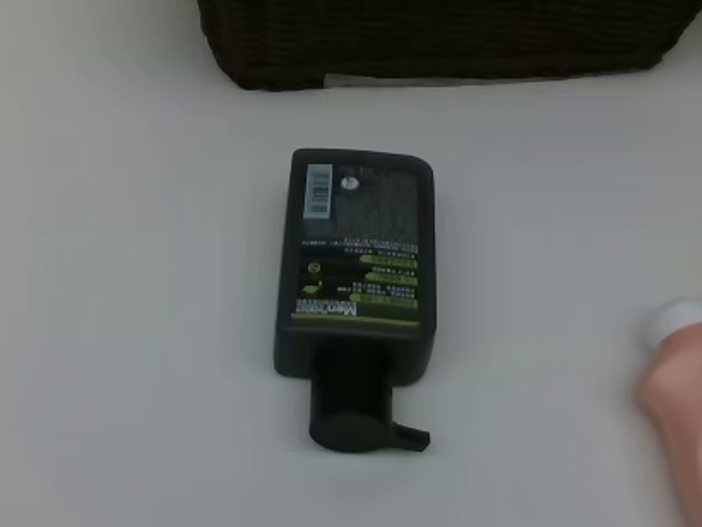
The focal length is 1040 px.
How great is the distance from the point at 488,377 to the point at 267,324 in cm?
9.6

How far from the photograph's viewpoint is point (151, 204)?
47.8 centimetres

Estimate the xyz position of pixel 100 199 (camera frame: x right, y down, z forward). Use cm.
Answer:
(-11.5, -3.0, 47.7)

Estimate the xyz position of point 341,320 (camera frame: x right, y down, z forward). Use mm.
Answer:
(-4, 22, 403)

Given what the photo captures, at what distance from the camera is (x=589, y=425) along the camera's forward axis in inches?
16.86

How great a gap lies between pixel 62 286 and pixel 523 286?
20.3cm

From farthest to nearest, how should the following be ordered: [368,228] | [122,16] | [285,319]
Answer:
[122,16]
[368,228]
[285,319]

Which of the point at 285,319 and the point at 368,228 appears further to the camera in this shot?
the point at 368,228

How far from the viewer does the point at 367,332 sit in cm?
40.1

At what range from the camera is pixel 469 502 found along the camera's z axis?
40.1 centimetres

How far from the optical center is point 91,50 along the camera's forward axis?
536mm

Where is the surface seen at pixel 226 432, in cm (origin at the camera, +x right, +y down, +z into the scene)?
(-4.9, 6.7, 40.9)

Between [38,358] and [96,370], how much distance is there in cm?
2.5

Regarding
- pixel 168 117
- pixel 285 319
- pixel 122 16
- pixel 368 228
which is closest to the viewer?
pixel 285 319

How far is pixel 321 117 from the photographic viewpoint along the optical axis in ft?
1.720

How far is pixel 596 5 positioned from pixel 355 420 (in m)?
0.248

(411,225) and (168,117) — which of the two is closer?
(411,225)

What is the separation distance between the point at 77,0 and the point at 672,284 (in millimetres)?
336

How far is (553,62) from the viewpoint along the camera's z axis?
1.777 feet

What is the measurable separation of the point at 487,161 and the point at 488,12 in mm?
69

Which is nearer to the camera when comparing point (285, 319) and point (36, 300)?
point (285, 319)

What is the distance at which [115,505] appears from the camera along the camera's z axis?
38.5 cm

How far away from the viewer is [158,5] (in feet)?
1.843
